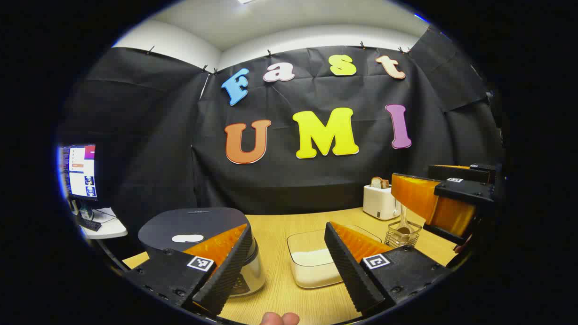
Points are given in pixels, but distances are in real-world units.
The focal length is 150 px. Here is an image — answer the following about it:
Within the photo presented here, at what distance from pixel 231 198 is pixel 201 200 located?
0.253m

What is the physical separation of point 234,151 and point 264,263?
0.714 metres

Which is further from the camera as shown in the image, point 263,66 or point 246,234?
point 263,66

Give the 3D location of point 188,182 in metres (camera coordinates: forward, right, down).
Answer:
(0.842, -0.677, 0.151)

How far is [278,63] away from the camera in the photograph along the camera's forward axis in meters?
0.825

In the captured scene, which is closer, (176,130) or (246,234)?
(246,234)

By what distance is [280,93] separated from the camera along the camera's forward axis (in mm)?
816

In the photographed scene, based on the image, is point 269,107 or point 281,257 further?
point 269,107

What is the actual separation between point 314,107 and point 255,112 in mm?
364

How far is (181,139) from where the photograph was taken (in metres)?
0.820

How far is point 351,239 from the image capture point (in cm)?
10.3

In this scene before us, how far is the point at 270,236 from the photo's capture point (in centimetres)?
50.2

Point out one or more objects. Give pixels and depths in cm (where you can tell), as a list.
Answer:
- wooden table (277, 226): 59.7 cm
- wire chopstick holder (402, 232)
- lit monitor (79, 170)
- black rice cooker (192, 229)
- white toaster (380, 201): 51.3 cm

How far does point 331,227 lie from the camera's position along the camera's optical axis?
130mm

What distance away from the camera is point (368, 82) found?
65.0 centimetres

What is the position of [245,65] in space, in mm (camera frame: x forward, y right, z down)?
(894, -340, -860)

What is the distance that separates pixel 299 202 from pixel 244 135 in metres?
0.549

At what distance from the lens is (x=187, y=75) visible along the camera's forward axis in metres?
0.769
